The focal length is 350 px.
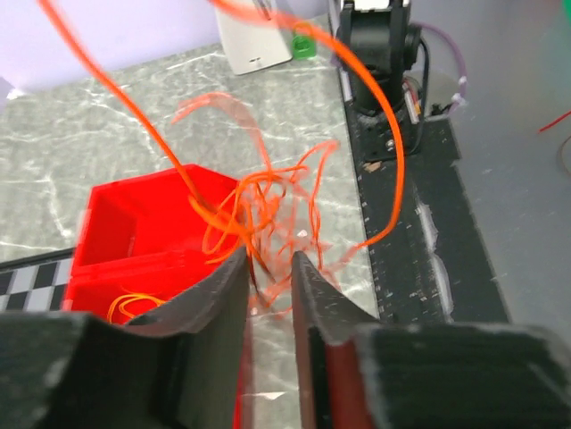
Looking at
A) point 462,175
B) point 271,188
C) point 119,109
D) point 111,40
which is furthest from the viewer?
point 111,40

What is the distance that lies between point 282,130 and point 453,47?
0.273 m

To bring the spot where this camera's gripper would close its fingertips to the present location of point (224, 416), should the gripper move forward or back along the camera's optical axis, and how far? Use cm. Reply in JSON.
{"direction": "back", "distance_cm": 5.1}

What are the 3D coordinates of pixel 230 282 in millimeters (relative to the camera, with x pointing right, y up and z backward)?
(-16, -20, -106)

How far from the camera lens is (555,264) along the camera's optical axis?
33.6 centimetres

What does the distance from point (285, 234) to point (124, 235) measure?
218mm

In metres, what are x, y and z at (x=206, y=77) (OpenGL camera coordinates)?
(-0.137, 0.246, -0.614)

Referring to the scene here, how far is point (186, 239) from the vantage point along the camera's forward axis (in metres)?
0.457

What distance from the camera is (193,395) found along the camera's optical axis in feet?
0.217

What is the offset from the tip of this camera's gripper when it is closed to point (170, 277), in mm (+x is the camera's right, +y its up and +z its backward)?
(-114, -46, -220)

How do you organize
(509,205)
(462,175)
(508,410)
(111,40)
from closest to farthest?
(508,410) → (509,205) → (462,175) → (111,40)

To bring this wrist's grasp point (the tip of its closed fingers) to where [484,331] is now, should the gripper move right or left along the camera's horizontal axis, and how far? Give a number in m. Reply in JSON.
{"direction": "right", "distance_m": 0.025}

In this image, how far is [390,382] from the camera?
3.1 cm

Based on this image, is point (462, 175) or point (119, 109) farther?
point (119, 109)

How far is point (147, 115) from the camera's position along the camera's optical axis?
1.976 feet

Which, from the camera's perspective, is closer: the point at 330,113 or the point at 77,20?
the point at 330,113

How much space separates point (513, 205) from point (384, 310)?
0.596ft

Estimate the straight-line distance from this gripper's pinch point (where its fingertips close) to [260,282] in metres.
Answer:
0.264

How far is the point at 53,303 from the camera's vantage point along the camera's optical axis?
0.438m

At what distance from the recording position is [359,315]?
82mm

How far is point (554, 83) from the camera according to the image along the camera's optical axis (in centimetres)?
43.0

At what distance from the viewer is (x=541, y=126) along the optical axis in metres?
0.408

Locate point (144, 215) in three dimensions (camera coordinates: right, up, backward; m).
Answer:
(-0.194, 0.001, -0.485)

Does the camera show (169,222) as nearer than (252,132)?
Yes

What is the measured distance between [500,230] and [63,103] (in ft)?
2.560

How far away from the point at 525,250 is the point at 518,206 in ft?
0.170

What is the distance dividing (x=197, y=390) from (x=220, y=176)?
372 millimetres
